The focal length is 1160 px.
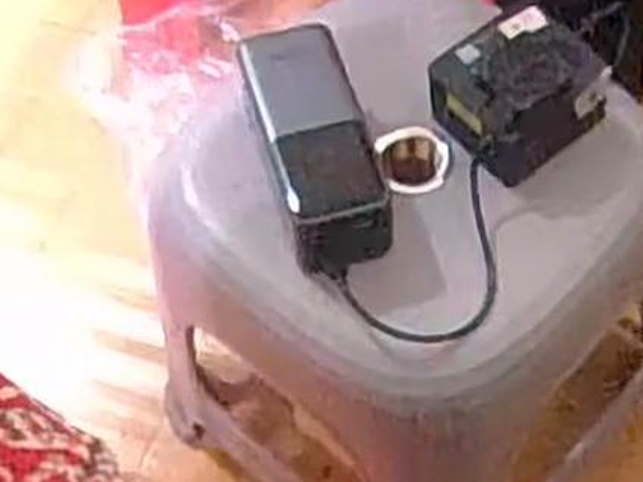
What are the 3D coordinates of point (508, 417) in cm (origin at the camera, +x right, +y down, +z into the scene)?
(13.3, 12.6, 81.5)

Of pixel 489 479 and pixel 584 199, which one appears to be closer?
pixel 584 199

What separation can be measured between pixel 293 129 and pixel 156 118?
431mm

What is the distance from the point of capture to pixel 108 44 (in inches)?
43.19

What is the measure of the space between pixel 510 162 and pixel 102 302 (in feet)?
1.633

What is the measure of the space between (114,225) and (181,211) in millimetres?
347

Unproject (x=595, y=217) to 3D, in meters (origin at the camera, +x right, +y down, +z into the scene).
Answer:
(0.153, -0.014, 0.639)

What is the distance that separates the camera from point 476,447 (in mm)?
838

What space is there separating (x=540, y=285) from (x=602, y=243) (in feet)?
0.152

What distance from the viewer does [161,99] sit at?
1.083 m

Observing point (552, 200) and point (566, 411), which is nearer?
point (552, 200)

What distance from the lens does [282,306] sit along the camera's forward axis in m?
0.626

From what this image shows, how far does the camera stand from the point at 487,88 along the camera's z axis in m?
0.642

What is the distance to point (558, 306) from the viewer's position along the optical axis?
61.2cm

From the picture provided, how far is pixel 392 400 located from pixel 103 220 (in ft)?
1.621

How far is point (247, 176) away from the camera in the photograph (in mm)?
665

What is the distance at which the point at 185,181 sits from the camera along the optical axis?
706mm

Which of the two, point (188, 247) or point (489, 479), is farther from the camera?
point (489, 479)

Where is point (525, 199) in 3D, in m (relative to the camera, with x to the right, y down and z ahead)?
(0.115, -0.024, 0.650)

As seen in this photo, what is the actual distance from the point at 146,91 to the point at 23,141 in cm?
13.2

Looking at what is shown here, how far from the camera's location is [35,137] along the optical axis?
1.130 metres
